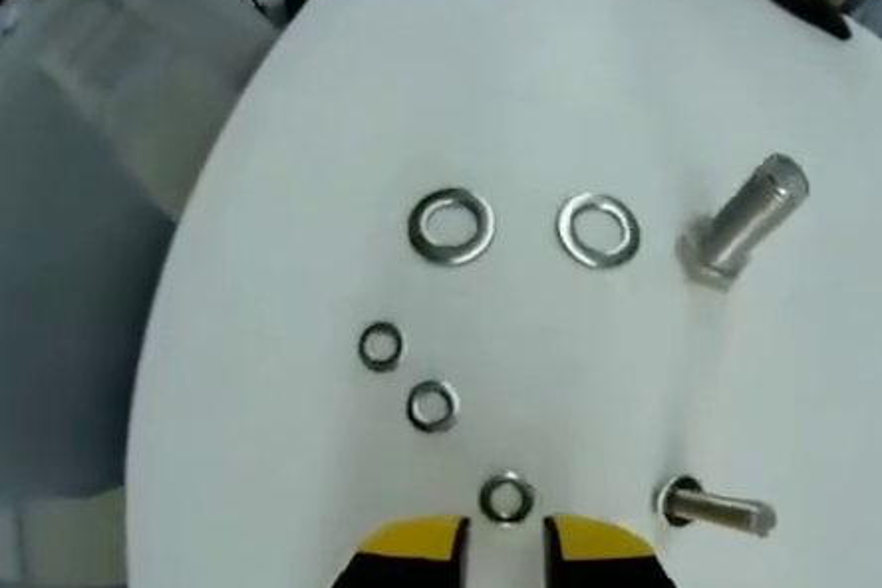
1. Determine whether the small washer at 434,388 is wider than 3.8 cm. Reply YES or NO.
NO
